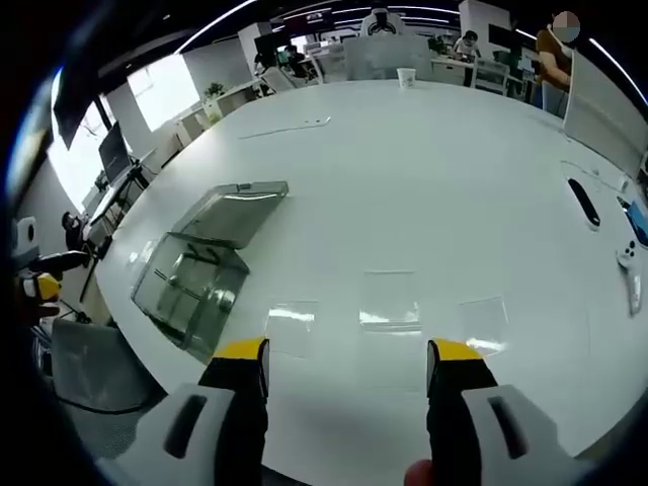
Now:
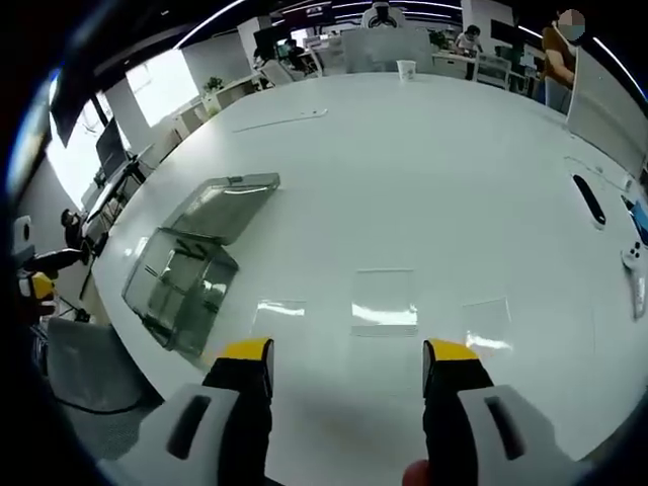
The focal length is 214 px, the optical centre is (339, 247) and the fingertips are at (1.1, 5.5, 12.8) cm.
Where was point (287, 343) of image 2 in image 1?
[298, 343]
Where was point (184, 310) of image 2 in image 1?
[197, 312]
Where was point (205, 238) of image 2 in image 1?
[217, 242]
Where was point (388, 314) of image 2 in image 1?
[392, 313]
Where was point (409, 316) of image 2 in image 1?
[411, 315]
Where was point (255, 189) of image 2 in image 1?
[264, 196]
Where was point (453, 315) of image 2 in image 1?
[453, 314]
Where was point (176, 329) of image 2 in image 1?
[189, 331]
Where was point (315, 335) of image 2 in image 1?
[325, 335]
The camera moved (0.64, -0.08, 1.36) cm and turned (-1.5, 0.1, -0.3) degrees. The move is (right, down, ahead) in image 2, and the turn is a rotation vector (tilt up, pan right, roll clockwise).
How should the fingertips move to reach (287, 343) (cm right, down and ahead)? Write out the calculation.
In image 1: (298, 343)
Lens distortion: too large to triangulate
Estimated depth ≈ 16.0 cm
Right of the camera ≈ -4.3 cm
Down from the camera ≈ 7.9 cm
Offset = (right, down, depth) − fingertips = (-4.3, 7.9, 16.0) − (1.1, 5.5, 12.8) = (-5.4, 2.4, 3.2) cm
Between the fingers? no
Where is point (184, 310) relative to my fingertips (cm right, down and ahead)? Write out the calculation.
In image 1: (197, 312)
Lens distortion: too large to triangulate
Estimated depth ≈ 14.4 cm
Right of the camera ≈ -13.3 cm
Down from the camera ≈ 5.4 cm
Offset = (right, down, depth) − fingertips = (-13.3, 5.4, 14.4) − (1.1, 5.5, 12.8) = (-14.4, -0.1, 1.6) cm
Between the fingers? no
